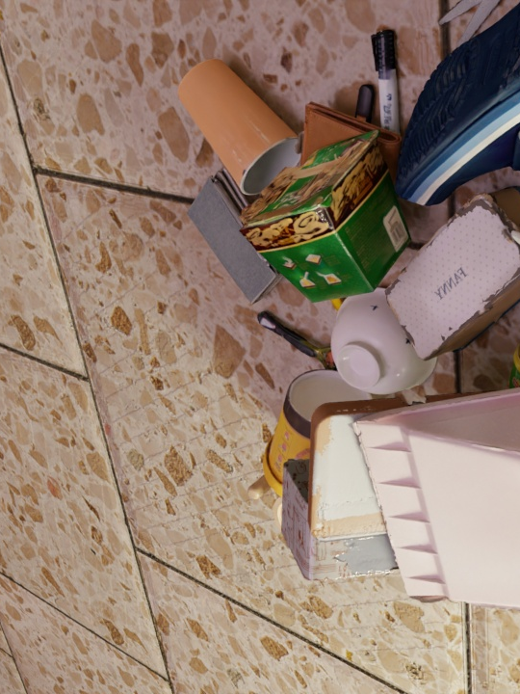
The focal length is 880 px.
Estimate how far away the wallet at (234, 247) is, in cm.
97.2
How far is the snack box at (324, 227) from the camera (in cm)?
77.4
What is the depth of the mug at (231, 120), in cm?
87.6
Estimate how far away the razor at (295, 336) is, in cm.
99.7
